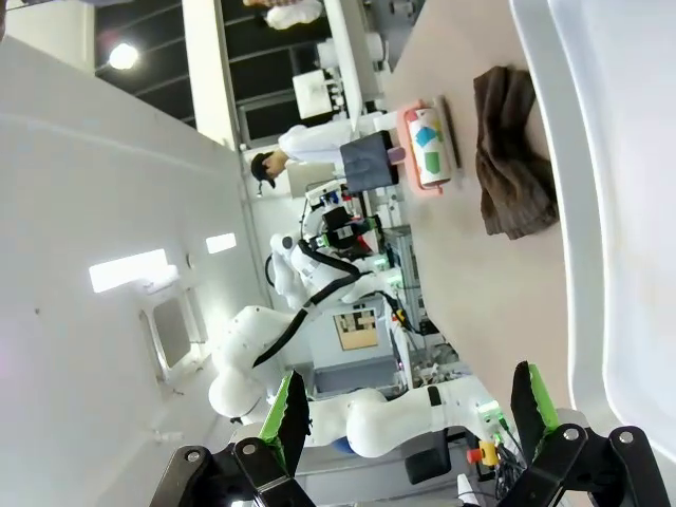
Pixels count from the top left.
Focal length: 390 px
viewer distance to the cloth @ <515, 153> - 30.5 centimeters
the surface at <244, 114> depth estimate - 504.2 centimeters
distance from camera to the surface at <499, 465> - 77.7 centimeters
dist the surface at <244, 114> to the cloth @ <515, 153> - 533.3 centimeters
